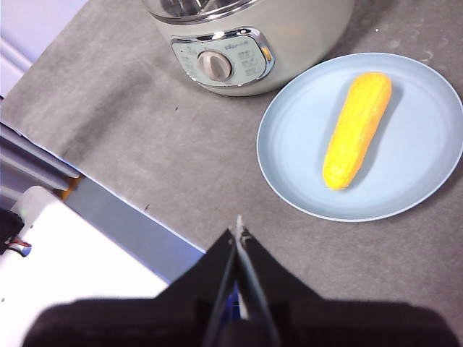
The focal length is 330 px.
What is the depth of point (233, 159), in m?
0.40
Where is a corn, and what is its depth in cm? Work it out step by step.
Pixel: (365, 104)
Edges: (331, 188), (378, 72)
Size in the image = √((378 − 331)² + (188 − 72)²) = 125 px
True size ≈ 12.9 cm
Depth = focal length × true size ÷ size in the image = 330 × 12.9 ÷ 125 = 34.1 cm
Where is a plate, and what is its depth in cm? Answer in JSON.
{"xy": [414, 153], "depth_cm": 31.5}
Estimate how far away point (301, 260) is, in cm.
31.5
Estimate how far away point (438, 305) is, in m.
0.26
